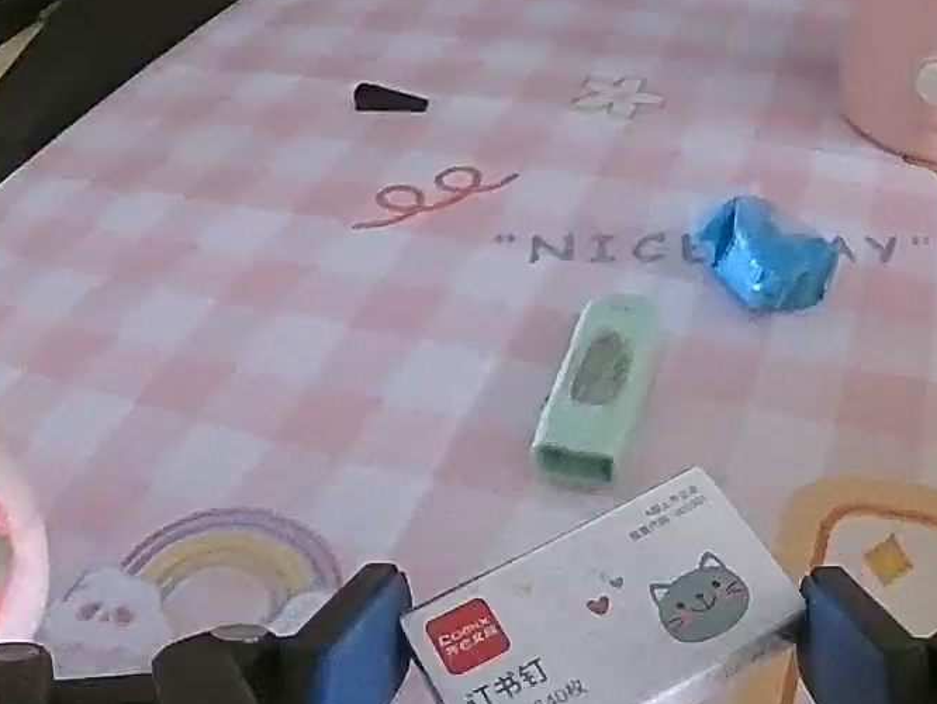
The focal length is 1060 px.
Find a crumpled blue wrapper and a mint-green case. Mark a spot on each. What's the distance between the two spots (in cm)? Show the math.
Crumpled blue wrapper: at (761, 254), depth ~ 33.9 cm
Mint-green case: at (597, 390), depth ~ 29.7 cm
Gap in the image plane ~ 6.8 cm
Depth gap = 33.9 - 29.7 = 4.2 cm
Distance = sqrt(gap in the image plane**2 + depth gap**2) = sqrt(6.8**2 + 4.2**2) = 8.0 cm
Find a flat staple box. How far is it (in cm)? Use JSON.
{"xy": [601, 637], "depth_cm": 13.6}
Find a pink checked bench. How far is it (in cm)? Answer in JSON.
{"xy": [186, 307], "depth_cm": 35.7}
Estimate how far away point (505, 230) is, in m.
0.387
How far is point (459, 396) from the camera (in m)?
0.323
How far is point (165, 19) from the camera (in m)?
0.520
